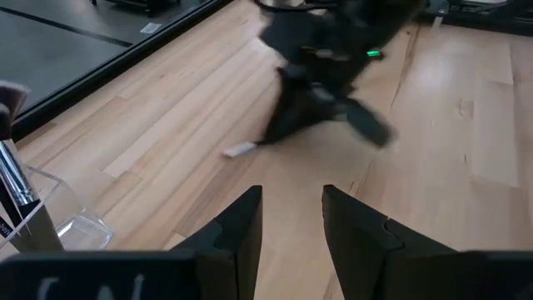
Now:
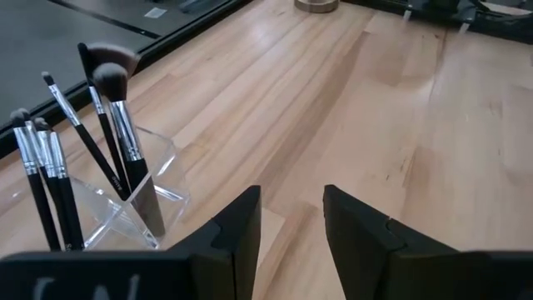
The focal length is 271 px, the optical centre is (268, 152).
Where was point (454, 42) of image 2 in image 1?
[427, 37]
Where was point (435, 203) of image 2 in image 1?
hidden
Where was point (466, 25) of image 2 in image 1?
[439, 18]
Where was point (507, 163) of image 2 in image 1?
[474, 172]
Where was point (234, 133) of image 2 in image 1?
[174, 156]
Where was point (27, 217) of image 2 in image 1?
out of view
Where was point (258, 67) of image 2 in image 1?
[212, 81]
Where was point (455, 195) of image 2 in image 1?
[410, 213]
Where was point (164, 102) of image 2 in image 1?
[108, 126]
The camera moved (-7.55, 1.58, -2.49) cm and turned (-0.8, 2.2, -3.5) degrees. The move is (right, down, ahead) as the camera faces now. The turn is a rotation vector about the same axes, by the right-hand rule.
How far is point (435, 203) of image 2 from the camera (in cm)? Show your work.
In image 1: hidden, so can't triangulate
Depth by eye ≈ 26.7 cm
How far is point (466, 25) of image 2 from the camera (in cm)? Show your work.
In image 1: (439, 18)
Lens distortion: small
With the camera's turn undone = (439, 18) rotated by (0.8, -2.2, 3.5) degrees = (434, 27)
Shift in x = 434 - 466 = -32 px
Pixels from centre = 434 - 268 = 166 px
Depth = (focal length × move right - pixels from centre × move ahead) / shift = (271 × (-7.55) - 166 × (-2.49)) / (-32) = (-2046.05 - (-413.34)) / (-32) = -1632.71 / (-32) = 51.0 cm
